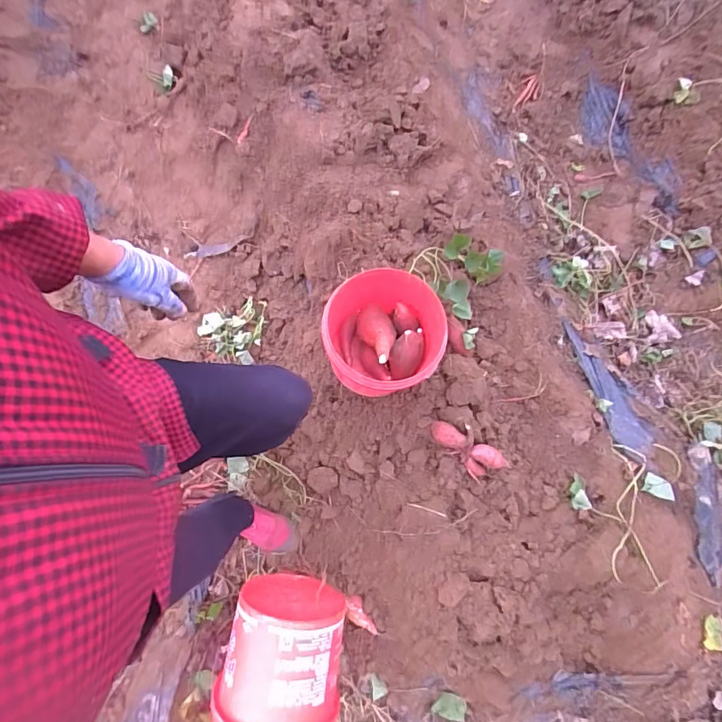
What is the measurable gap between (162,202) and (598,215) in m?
1.484

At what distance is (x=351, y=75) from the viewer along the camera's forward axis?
1.621m

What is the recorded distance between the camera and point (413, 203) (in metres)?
1.370

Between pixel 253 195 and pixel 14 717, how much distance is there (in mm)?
1509

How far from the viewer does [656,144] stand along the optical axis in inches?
58.53

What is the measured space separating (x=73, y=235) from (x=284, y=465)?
34.92 inches

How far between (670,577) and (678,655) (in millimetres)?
155

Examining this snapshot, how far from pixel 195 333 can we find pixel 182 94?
929 mm

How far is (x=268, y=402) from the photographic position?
2.237 ft

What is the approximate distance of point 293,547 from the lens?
117.3cm

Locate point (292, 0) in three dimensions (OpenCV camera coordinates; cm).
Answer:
(-24.7, -130.4, 166.8)

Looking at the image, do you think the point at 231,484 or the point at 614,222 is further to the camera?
the point at 614,222

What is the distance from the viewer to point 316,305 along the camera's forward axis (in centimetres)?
131.1

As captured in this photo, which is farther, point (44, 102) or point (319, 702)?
point (44, 102)

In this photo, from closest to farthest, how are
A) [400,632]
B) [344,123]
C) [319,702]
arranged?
1. [319,702]
2. [400,632]
3. [344,123]

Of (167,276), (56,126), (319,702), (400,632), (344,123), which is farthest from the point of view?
(56,126)

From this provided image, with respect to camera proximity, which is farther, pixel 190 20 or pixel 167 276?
pixel 190 20

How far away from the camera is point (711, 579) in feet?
3.439

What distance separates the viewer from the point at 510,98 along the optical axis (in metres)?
1.698

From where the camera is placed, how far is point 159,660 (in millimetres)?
1034

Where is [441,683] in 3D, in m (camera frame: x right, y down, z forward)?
(0.175, 0.701, 1.002)

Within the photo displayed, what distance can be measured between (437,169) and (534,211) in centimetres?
35.5

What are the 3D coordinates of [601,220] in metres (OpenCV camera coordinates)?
(0.796, -0.464, 1.527)
